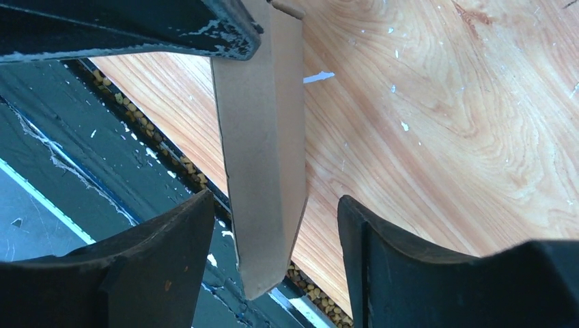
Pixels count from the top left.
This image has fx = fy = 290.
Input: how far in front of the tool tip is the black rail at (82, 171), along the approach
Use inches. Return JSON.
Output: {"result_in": 2.8}
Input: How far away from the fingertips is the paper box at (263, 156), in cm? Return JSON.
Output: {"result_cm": 3.5}
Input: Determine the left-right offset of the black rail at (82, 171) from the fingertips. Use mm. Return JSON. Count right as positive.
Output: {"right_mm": -170}
